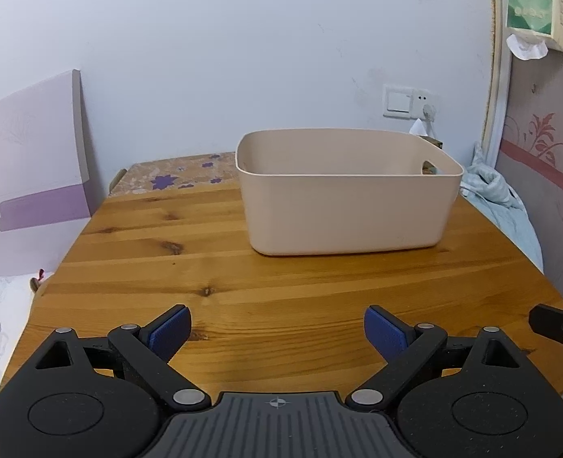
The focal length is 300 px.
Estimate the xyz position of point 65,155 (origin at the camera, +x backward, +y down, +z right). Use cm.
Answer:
(-59.9, -18.9, -54.0)

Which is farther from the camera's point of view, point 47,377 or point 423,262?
point 423,262

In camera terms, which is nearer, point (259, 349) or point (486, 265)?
point (259, 349)

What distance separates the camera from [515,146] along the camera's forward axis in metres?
0.703

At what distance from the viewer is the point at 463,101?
29.35 inches

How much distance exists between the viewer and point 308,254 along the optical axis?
386 mm

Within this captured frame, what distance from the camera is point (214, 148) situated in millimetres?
755

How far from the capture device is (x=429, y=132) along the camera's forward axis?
78.7 cm

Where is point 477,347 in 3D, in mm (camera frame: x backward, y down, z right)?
(-74, 36, 61)

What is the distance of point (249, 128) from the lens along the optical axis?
2.422 ft

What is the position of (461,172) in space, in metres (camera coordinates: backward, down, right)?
(-0.345, -0.076, 0.238)

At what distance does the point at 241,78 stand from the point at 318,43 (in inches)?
8.31

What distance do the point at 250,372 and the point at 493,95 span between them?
40.12 inches

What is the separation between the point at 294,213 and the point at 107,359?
274 millimetres

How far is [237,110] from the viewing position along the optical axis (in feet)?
2.326

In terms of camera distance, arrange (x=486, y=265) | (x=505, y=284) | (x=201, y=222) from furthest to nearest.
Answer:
1. (x=201, y=222)
2. (x=486, y=265)
3. (x=505, y=284)

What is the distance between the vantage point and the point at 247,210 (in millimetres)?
355

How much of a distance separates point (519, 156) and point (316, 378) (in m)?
0.905

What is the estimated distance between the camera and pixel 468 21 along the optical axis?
1.986 ft

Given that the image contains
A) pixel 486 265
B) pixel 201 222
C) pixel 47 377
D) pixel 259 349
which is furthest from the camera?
pixel 201 222

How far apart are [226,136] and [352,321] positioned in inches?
23.34

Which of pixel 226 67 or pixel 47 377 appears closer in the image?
pixel 47 377

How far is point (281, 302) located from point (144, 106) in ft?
2.042
